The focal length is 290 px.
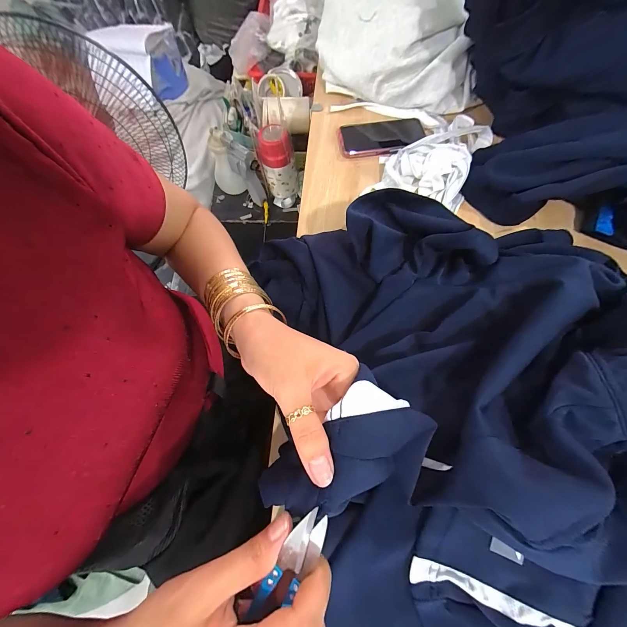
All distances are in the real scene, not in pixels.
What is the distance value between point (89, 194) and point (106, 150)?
51 mm

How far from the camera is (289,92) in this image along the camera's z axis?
3.013 ft

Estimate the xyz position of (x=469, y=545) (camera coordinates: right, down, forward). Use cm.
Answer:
(13.3, 19.8, 24.3)

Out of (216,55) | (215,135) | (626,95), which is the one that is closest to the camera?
(626,95)

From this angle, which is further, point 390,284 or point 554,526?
point 390,284

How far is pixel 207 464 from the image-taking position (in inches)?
15.04

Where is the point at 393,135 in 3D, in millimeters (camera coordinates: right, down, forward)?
(166, -371, 594)

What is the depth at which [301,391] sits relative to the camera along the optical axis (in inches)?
6.67

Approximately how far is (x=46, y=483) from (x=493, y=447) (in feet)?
0.938

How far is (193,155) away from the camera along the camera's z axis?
47.61 inches

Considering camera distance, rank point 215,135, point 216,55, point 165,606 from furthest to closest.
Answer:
point 216,55, point 215,135, point 165,606

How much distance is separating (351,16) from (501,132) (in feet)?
1.165

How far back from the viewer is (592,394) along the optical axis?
0.708 feet

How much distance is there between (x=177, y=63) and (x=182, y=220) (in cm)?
124.7

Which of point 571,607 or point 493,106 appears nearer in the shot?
point 571,607

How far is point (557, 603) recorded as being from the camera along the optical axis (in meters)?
0.216

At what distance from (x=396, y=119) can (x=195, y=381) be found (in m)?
0.608

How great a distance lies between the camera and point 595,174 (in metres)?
0.416

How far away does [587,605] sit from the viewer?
212 millimetres

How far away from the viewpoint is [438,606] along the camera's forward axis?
252 millimetres

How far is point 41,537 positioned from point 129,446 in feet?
0.189

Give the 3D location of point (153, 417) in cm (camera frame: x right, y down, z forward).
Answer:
(-11.8, 7.7, 21.1)

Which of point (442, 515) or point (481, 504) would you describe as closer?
point (481, 504)
